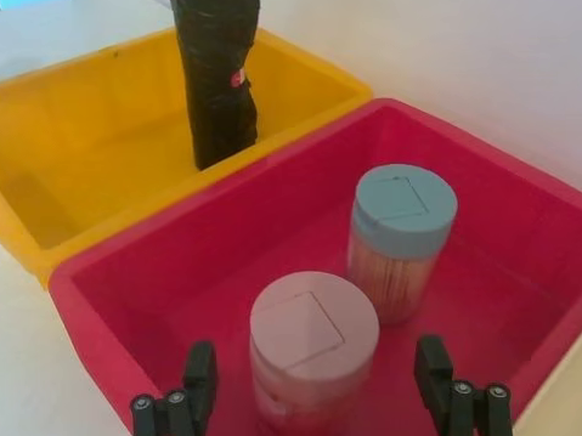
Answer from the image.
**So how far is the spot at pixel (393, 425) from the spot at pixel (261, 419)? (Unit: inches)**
About 2.7 in

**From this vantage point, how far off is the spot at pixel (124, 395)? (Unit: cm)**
About 17.4 cm

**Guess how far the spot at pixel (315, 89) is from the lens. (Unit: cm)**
About 36.4 cm

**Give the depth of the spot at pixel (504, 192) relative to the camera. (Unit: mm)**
About 284 mm

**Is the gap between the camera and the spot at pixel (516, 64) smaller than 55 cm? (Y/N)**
Y

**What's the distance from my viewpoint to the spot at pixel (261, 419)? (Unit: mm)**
About 218 mm

